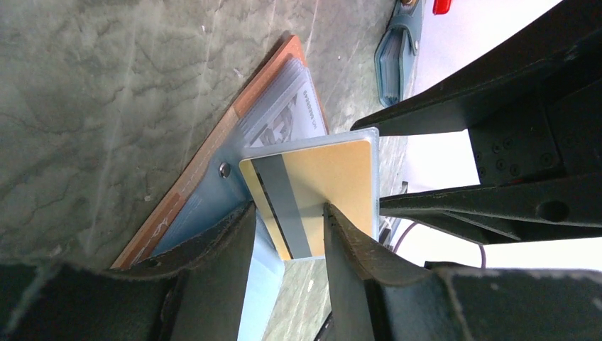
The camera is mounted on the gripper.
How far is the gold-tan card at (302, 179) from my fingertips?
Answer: 2.2cm
